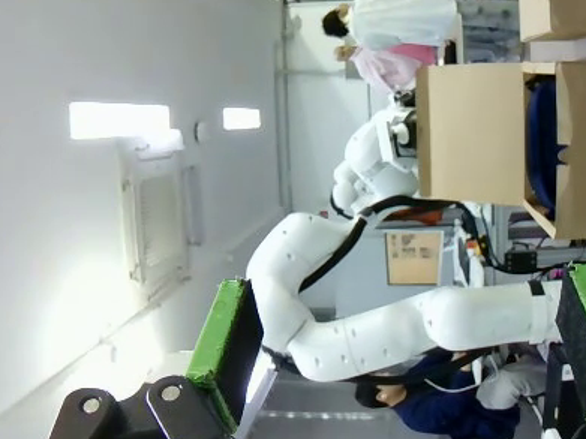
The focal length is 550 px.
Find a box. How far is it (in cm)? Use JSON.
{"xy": [472, 105], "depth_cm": 101.2}
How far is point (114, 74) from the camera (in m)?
2.653
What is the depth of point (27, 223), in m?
1.891
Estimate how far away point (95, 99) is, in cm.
246.6
